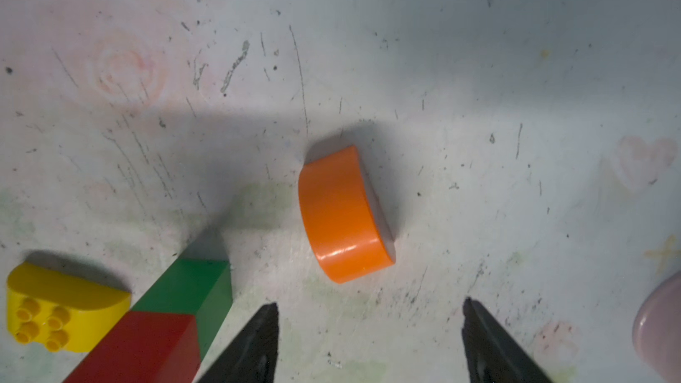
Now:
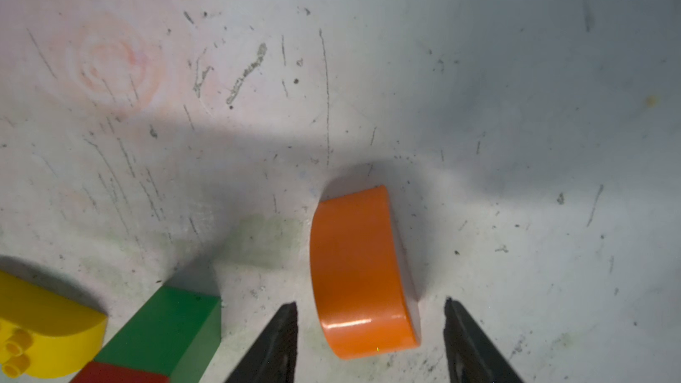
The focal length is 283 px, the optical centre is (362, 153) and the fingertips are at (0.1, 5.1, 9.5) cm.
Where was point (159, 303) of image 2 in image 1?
[177, 270]
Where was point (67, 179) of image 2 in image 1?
[91, 172]
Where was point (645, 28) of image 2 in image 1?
[531, 0]
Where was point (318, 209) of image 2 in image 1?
[303, 171]
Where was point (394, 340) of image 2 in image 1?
[375, 260]
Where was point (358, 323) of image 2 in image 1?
[345, 250]
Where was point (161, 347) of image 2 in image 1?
[184, 298]
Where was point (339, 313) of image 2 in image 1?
[329, 244]
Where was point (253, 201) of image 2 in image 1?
[249, 171]
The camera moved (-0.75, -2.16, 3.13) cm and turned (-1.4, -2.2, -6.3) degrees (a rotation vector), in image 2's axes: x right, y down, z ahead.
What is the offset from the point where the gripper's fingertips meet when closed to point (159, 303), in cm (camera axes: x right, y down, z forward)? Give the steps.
Same point in image 1: (177, 270)
Lens distortion: small
Without the rotation = (177, 270) rotated by (1.4, 2.2, 6.3) degrees = (183, 240)
Disparity in y = 240 - 303 = -63 px
Pixels from centre = 240 - 153 = 87 px
Depth = (focal length * move down - pixels from centre * move ahead) / disparity = (283 * (-2.16) - 87 * 3.13) / (-63) = (-611.28 - 272.31) / (-63) = -883.59 / (-63) = 14.0 cm
Right of the camera ~ -10.1 cm
Down from the camera ~ 6.9 cm
From the fingertips = (right, down, depth) - fingertips = (-10.1, 6.9, 14.0) - (0.1, 5.1, 9.5) = (-10.2, 1.8, 4.5) cm
Between the fingers? no
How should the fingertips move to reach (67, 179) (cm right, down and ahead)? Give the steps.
Same point in image 1: (91, 172)
Lens distortion: small
Without the rotation = (91, 172) rotated by (1.4, 2.2, 6.3) degrees = (111, 136)
Disparity in x = 111 - 67 = 44 px
Pixels from centre = 111 - 362 = -251 px
Depth = (focal length * move right - pixels from centre * move ahead) / disparity = (283 * (-0.75) - (-251) * 3.13) / 44 = (-212.25 - (-785.63)) / 44 = 573.38 / 44 = 13.0 cm
Right of the camera = (x - centre x) * depth / focal length = (67 - 362) * 13.0 / 283 = -13.6 cm
Down from the camera = (y - centre y) * depth / focal length = (179 - 153) * 13.0 / 283 = 1.2 cm
From the fingertips = (right, down, depth) - fingertips = (-13.6, 1.2, 13.0) - (0.1, 5.1, 9.5) = (-13.7, -3.9, 3.5) cm
Between the fingers? no
